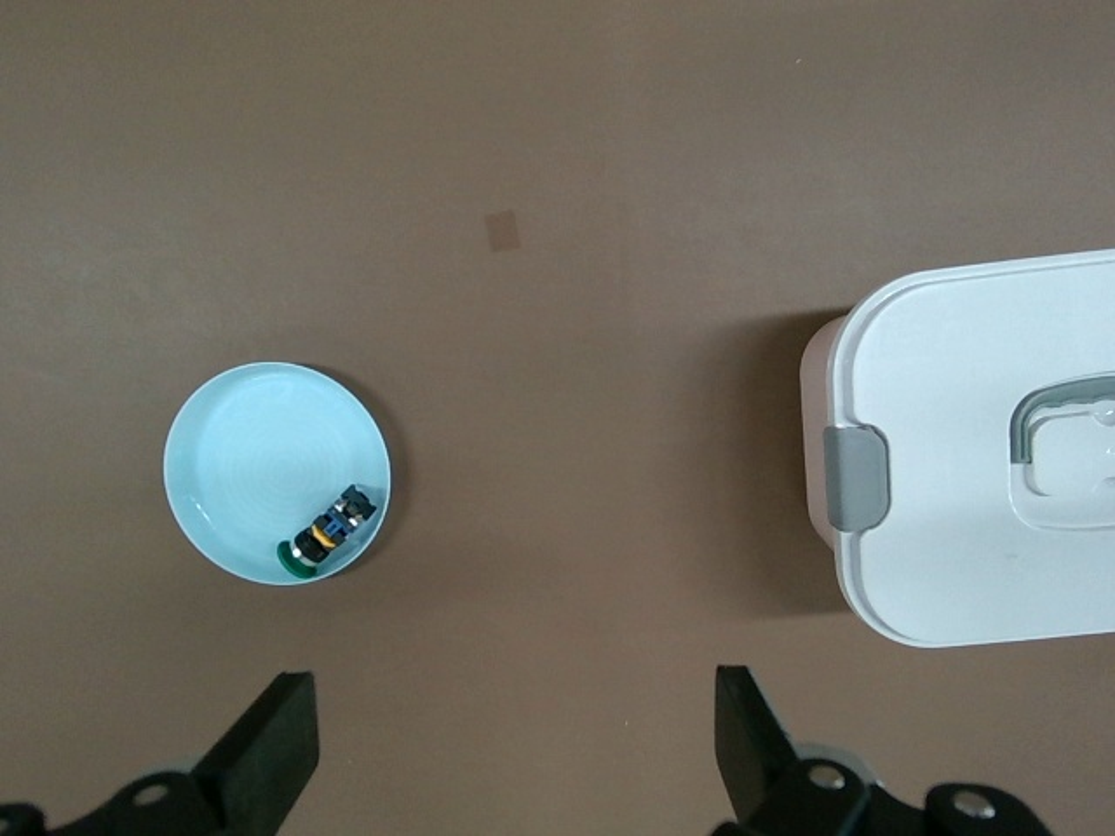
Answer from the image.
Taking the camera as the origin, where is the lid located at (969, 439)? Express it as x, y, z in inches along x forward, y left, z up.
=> [16.0, -9.7, -0.3]
